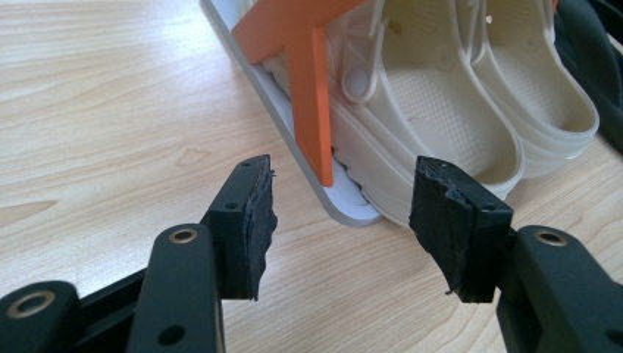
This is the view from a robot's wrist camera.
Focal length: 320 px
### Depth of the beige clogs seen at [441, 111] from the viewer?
approximately 20.7 cm

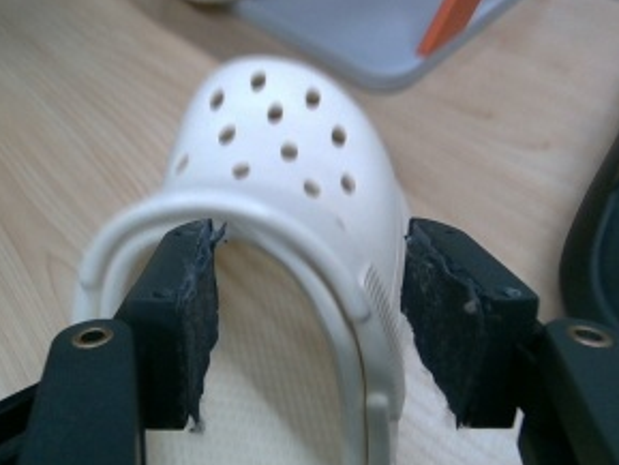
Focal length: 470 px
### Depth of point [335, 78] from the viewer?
approximately 28.8 cm

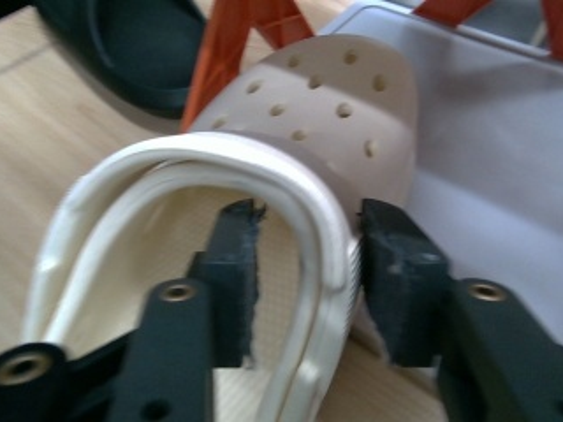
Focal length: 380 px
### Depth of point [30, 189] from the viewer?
approximately 23.3 cm

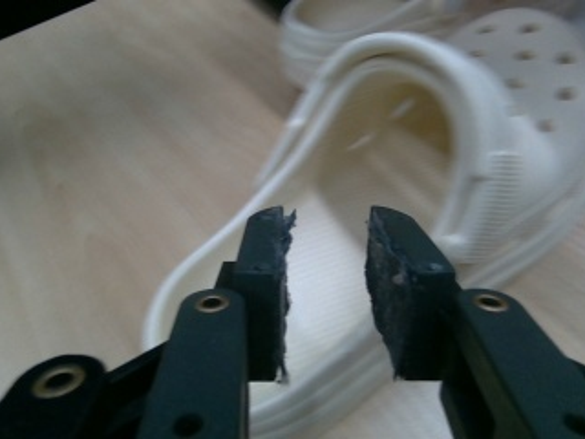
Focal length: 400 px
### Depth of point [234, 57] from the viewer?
approximately 35.0 cm

